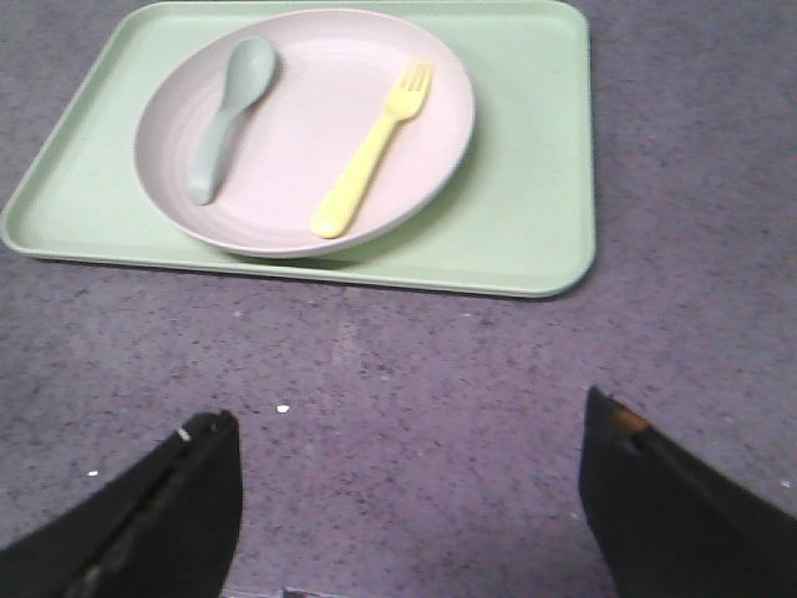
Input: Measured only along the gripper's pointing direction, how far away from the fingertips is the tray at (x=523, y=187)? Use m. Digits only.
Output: 0.283
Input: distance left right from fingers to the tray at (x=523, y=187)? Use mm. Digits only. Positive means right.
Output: +75
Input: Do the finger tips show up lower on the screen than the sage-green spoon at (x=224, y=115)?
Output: yes
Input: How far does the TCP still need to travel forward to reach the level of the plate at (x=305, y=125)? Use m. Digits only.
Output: 0.352
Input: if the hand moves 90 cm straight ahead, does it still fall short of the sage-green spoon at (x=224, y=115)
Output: no
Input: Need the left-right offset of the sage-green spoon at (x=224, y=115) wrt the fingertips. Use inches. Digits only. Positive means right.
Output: -5.1
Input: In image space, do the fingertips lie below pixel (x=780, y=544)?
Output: no
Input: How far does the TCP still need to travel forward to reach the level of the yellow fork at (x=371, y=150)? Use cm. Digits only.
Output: 31.5
